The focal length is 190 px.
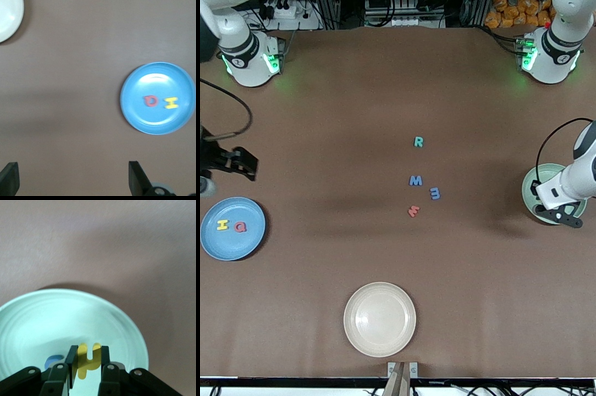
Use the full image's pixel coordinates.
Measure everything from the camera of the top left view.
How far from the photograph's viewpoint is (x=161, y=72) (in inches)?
20.32

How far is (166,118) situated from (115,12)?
32.4 cm

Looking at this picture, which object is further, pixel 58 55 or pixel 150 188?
pixel 58 55

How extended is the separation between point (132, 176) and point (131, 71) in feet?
1.342

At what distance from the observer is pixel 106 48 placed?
514mm

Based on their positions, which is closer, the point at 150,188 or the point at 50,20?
the point at 150,188

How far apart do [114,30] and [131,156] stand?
36.2cm

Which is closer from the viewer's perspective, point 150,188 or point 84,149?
point 150,188

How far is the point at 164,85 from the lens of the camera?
1.718ft

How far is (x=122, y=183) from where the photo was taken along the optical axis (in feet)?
1.857

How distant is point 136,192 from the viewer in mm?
128

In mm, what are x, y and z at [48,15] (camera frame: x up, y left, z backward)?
(226, 137, -500)

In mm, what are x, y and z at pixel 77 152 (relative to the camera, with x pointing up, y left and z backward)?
(-162, 61, -551)

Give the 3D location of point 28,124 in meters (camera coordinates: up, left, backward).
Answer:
(-0.077, 0.205, -0.537)

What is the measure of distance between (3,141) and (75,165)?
22.8cm

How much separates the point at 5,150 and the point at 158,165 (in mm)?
459

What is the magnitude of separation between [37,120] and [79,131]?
12.7 cm

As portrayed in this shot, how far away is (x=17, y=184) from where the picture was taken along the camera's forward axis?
0.475 feet

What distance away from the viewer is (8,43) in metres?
0.507

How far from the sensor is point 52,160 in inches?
21.78

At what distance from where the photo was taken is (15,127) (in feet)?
1.764
